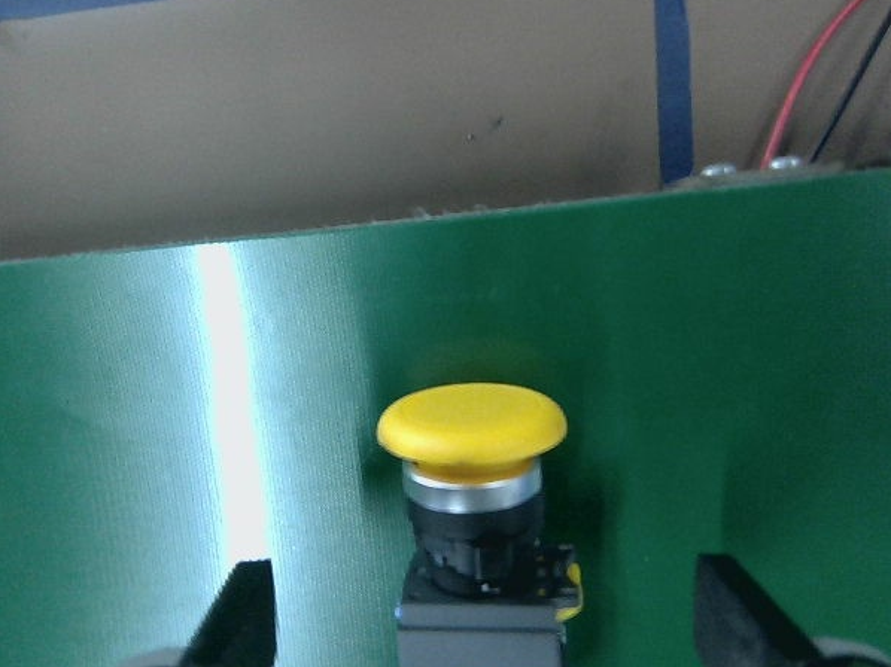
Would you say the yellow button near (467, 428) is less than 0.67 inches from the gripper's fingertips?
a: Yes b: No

b

